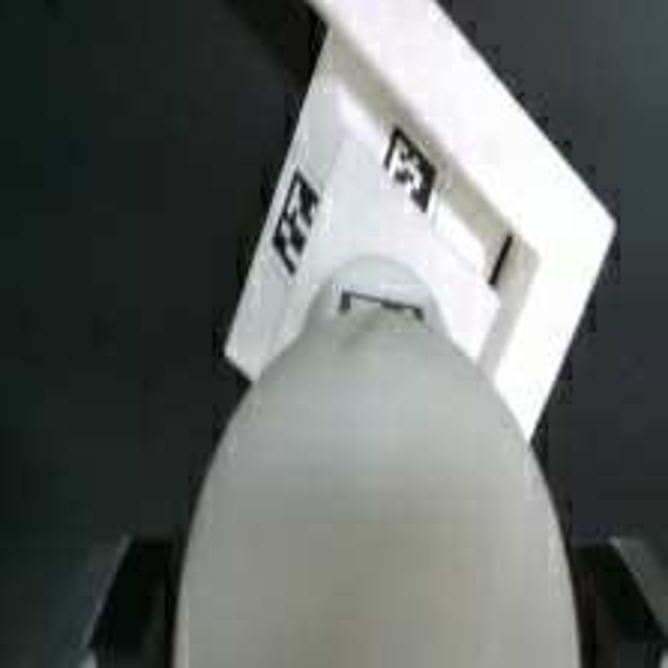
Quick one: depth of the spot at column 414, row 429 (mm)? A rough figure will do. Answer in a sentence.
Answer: From the look of it, the spot at column 414, row 429 is 69 millimetres from the camera.
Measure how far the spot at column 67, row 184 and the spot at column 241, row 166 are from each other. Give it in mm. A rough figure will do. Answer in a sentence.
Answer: A straight line from the spot at column 67, row 184 to the spot at column 241, row 166 would be 72 millimetres long.
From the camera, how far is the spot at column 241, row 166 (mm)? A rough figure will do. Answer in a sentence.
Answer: The image puts the spot at column 241, row 166 at a depth of 196 millimetres.
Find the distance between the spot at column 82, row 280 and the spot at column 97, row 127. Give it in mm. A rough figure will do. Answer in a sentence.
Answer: The real-world distance between the spot at column 82, row 280 and the spot at column 97, row 127 is approximately 37 millimetres.
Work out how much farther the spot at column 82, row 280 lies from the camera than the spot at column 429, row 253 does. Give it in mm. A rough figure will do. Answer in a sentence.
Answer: With the spot at column 429, row 253 set to zero depth, the spot at column 82, row 280 sits at 66 millimetres.
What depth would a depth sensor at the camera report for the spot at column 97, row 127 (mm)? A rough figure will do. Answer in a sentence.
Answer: Looking through the camera, the spot at column 97, row 127 is about 194 millimetres away.
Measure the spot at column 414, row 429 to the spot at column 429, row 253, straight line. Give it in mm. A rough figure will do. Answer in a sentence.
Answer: The spot at column 429, row 253 lies at a distance from the spot at column 414, row 429 of about 73 millimetres.
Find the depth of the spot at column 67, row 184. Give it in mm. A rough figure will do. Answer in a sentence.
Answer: Seen from the camera, the spot at column 67, row 184 lies at a depth of 198 millimetres.
